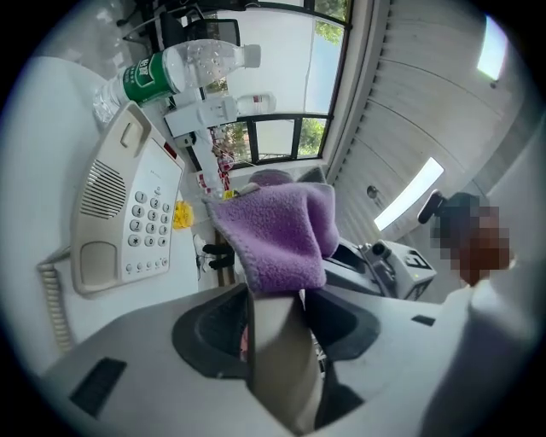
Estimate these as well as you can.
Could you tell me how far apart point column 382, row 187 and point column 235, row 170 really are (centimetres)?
272.3 centimetres.
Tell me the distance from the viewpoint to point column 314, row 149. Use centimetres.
261.6 centimetres.
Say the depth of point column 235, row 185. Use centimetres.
218.3 centimetres.
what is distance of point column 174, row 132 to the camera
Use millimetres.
1141 millimetres.
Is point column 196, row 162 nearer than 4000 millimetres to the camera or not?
Yes.
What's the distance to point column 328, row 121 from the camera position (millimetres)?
2058 millimetres.
